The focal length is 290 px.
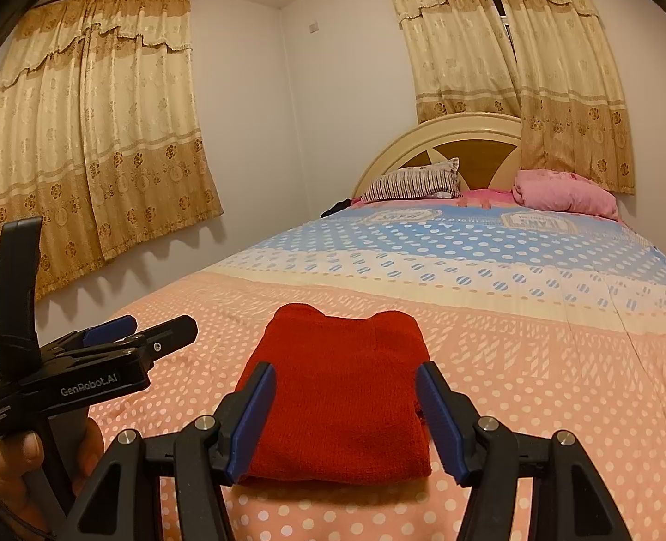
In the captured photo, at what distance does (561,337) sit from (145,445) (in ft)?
1.438

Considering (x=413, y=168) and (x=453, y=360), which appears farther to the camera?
(x=413, y=168)

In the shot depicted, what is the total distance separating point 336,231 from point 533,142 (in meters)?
1.342

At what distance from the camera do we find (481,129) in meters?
1.456

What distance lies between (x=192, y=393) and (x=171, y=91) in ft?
5.975

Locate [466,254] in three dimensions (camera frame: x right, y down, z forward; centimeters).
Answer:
(32.5, -4.3, 64.0)

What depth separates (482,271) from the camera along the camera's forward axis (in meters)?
0.521

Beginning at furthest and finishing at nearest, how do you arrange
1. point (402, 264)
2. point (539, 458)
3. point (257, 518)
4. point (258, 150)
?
point (258, 150)
point (402, 264)
point (257, 518)
point (539, 458)

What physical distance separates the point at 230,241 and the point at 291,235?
92.9 cm

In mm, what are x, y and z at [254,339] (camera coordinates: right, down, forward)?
(-125, 107, 430)

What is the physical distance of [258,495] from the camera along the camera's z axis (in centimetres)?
18.0

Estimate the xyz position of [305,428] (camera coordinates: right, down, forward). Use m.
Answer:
(-0.022, 0.121, 0.194)

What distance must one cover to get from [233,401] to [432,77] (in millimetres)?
2080

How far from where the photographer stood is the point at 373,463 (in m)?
0.157

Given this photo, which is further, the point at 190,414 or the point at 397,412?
the point at 190,414

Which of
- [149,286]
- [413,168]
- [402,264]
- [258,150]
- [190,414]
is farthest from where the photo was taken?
[258,150]

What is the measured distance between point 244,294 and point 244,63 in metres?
2.116

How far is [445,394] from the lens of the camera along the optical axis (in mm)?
86

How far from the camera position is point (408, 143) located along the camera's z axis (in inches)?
70.05

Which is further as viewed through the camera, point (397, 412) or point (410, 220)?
point (410, 220)

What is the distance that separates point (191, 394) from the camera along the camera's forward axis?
1.032 feet

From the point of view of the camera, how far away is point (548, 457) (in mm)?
51

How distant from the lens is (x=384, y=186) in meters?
1.688
